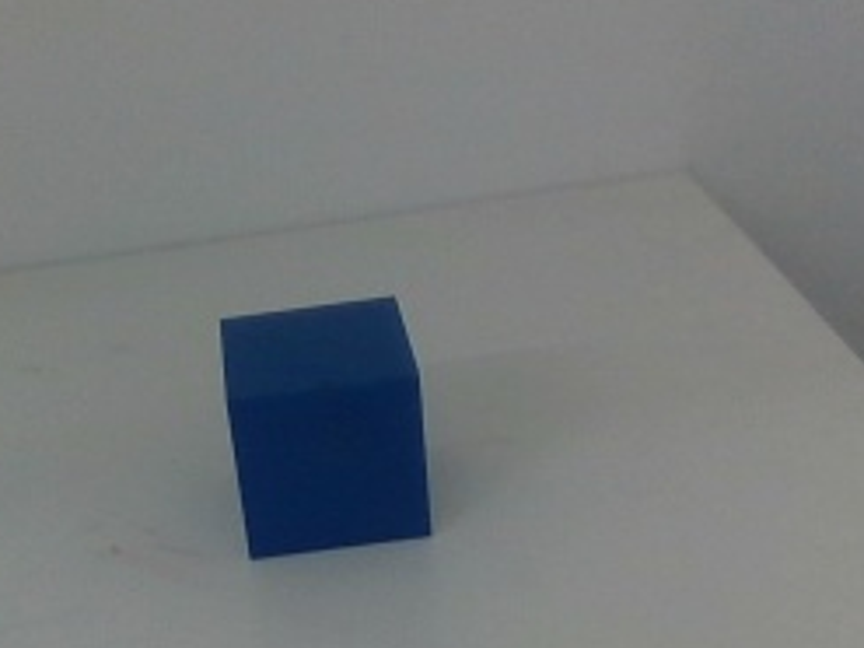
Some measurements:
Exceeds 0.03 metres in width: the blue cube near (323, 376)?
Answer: Yes.
